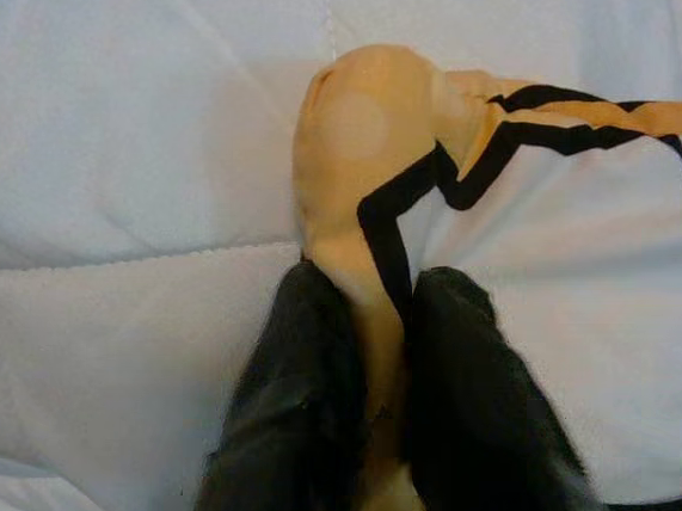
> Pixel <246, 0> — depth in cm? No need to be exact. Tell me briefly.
About 10 cm.
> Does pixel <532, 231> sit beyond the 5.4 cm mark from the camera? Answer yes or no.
yes
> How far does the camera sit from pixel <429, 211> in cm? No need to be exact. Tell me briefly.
I'd estimate 10 cm.
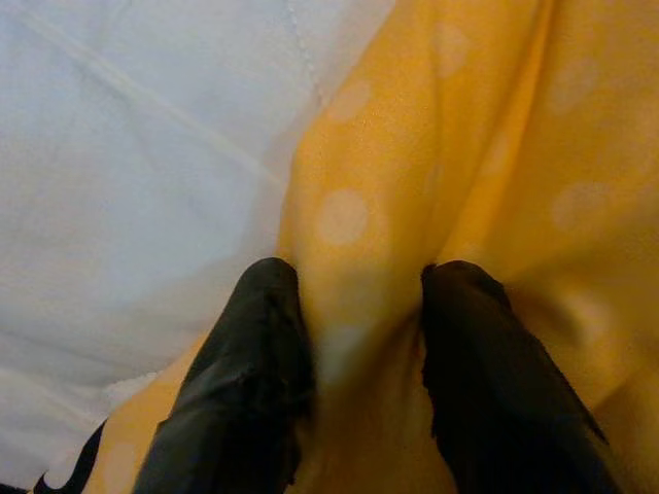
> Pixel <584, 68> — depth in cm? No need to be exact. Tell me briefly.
About 8 cm.
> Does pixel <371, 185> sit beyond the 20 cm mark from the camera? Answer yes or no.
no
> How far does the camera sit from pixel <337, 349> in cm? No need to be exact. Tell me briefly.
I'd estimate 7 cm.
